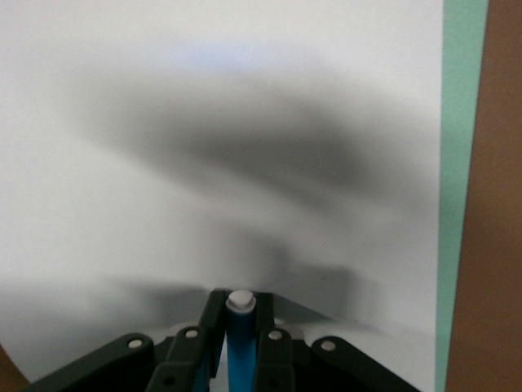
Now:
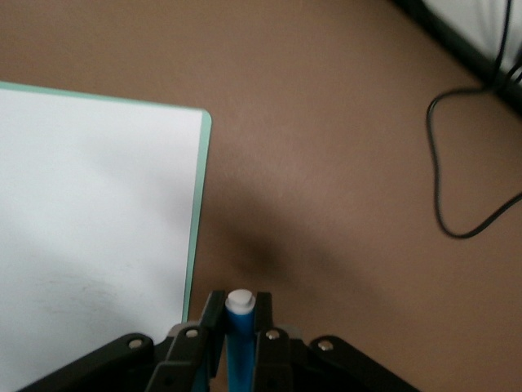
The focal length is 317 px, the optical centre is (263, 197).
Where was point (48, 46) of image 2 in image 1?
out of view
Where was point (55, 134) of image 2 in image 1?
[140, 57]
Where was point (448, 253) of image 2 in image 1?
out of view
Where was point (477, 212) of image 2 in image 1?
out of view
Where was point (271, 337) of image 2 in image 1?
on the gripper
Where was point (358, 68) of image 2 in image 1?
out of view
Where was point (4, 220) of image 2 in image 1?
[101, 237]
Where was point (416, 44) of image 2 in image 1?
out of view
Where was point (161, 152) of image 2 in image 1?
[372, 43]
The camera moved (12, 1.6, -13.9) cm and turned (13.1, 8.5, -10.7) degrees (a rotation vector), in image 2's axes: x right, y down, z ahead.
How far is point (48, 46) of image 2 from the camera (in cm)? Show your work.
In image 1: out of view, so can't triangulate
Depth ≈ 27.2 cm
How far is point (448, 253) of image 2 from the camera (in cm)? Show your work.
In image 1: out of view, so can't triangulate
Depth ≈ 29.0 cm
